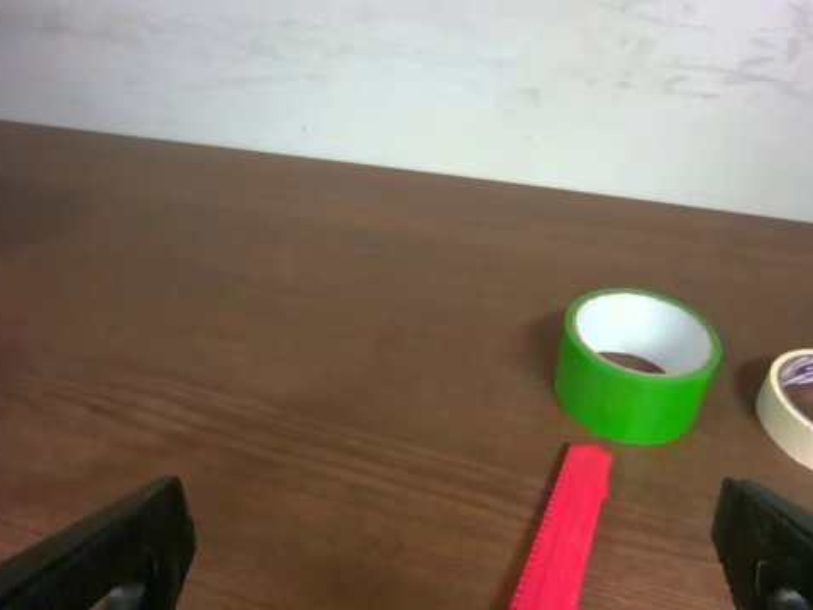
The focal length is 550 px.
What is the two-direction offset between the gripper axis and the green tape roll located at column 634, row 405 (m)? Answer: 0.096 m right; 0.105 m down
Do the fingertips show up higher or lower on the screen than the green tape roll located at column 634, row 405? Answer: lower
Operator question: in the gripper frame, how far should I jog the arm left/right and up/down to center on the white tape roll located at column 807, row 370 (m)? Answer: 0.228 m right; 0.117 m down
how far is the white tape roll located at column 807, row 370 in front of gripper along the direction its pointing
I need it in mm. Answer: around 237 mm
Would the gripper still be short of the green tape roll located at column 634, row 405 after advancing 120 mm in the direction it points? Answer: yes
